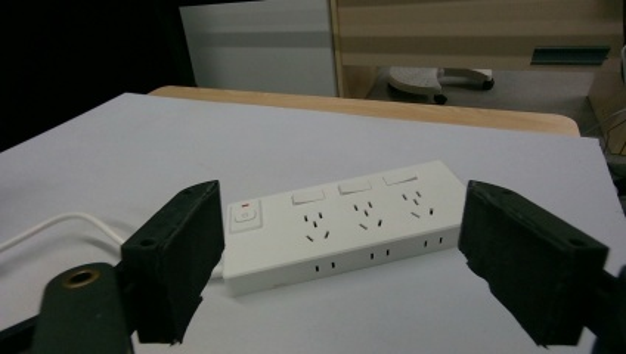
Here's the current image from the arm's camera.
Who's farther from the camera here, the spot at pixel (532, 252) or the spot at pixel (368, 207)?

The spot at pixel (368, 207).

how far away is the spot at pixel (50, 176) from the camera in this shot

43.9 cm.

The spot at pixel (604, 96) is further than the spot at pixel (259, 332) by how much?

125.5 cm.

Along the viewing direction, how far away is the spot at pixel (296, 294)?

24.4 cm.

Checking: how far is the spot at pixel (448, 254) from my camera right now?

25.5 cm.

Length of the straight line joining the spot at pixel (532, 252) and the spot at pixel (368, 207)?

20.4 cm.

What's the spatial distance between the spot at pixel (50, 176) and the spot at pixel (448, 254)?

50.7 cm.

